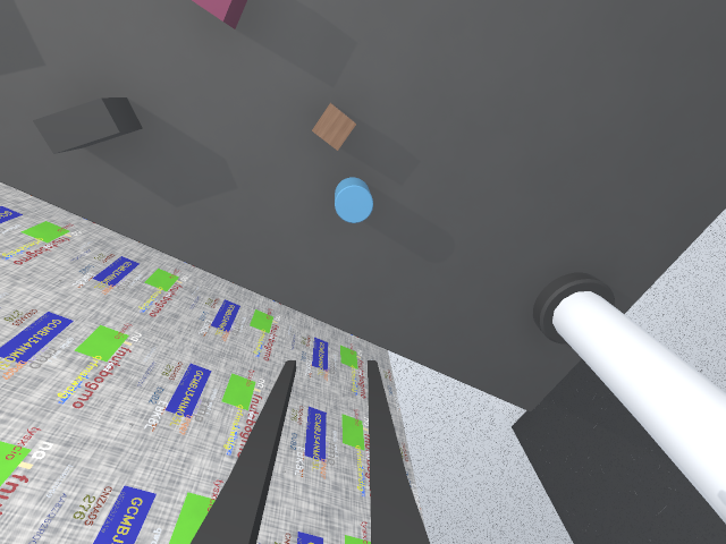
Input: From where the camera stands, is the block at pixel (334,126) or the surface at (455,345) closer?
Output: the block at pixel (334,126)
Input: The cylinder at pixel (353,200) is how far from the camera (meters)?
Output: approx. 0.347 meters
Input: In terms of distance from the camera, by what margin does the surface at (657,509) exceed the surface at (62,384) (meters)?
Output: approx. 0.627 meters
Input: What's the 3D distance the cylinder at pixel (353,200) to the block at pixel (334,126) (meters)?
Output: approx. 0.066 meters
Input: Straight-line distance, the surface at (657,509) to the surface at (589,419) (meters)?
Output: approx. 0.347 meters
